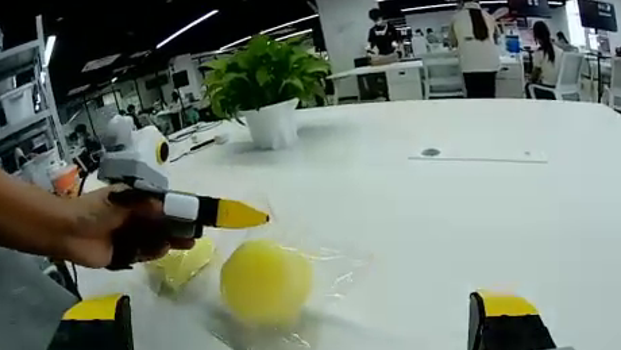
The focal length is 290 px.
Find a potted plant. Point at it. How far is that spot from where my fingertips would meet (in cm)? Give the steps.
Where the fingertips would meet: pixel (324, 289), depth ≈ 12.8 cm
Potted plant: pixel (261, 83), depth ≈ 68.3 cm
Ahead = object depth - fingertip depth = 68.3 - 12.8 = 55.5 cm
Right of the fingertips ≈ -11.0 cm
Down from the fingertips ≈ -28.0 cm
Straight-line distance = √(ahead² + right² + down²) = √(55.5² + (-11.0)² + (-28.0)²) = 63.1 cm
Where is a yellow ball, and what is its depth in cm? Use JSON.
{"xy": [266, 279], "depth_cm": 22.9}
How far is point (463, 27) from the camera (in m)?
2.041
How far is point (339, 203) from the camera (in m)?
0.451
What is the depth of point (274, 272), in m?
0.230
